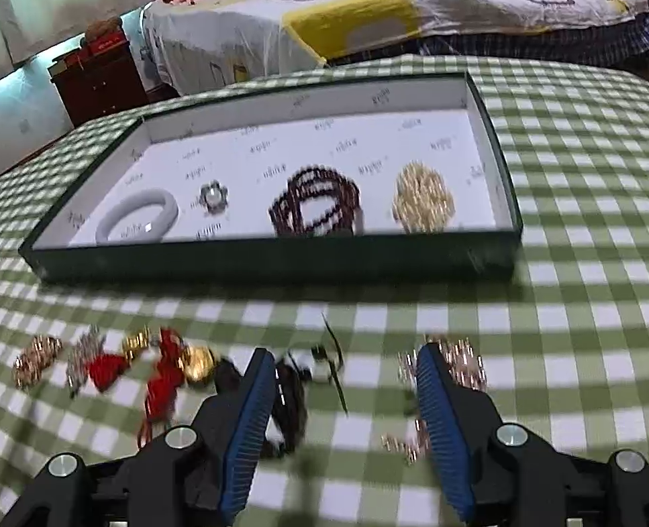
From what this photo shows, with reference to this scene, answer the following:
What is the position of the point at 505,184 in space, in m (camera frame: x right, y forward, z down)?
(0.091, 0.192, -0.040)

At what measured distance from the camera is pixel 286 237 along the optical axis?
7.33 inches

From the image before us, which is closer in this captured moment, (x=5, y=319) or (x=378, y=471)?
(x=378, y=471)

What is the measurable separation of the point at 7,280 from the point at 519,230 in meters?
0.39

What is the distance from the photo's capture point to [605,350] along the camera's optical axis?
0.480ft

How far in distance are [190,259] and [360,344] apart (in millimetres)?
99

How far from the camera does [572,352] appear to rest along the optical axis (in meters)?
0.15

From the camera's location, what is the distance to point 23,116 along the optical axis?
187.0cm

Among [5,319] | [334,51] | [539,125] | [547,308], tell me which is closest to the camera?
[547,308]

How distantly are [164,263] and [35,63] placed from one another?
2.50m

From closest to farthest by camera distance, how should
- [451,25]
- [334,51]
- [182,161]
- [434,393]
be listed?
1. [434,393]
2. [182,161]
3. [334,51]
4. [451,25]

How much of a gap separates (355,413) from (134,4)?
2.49 meters

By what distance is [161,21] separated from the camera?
1.39 meters

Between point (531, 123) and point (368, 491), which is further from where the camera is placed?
point (531, 123)

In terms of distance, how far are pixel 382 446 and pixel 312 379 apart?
0.142 feet

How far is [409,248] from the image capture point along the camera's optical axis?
17.9cm

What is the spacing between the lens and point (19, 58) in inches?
62.21

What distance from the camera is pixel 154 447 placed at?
0.07m

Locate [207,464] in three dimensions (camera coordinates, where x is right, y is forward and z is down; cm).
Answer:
(-2.4, 7.4, 4.1)

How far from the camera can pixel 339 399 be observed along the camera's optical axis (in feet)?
0.53

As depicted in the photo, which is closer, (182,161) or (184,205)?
(184,205)

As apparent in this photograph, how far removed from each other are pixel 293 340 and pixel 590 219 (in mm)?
182

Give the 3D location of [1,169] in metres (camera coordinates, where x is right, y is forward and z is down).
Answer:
(-2.051, 1.947, -0.577)
